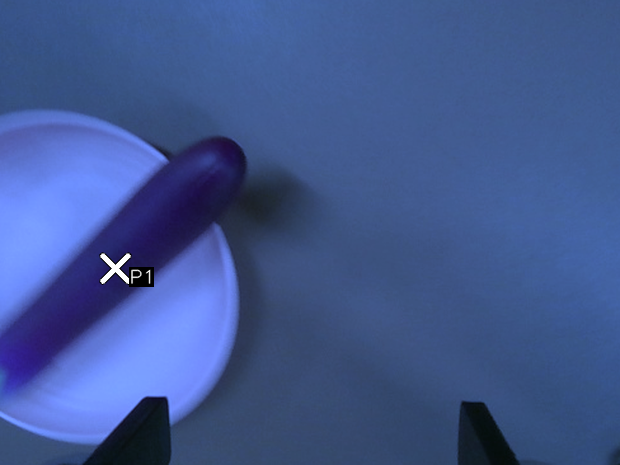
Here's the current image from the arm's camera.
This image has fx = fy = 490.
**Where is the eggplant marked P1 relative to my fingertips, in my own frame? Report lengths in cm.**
left by 10.7 cm, up by 4.2 cm, forward by 8.8 cm

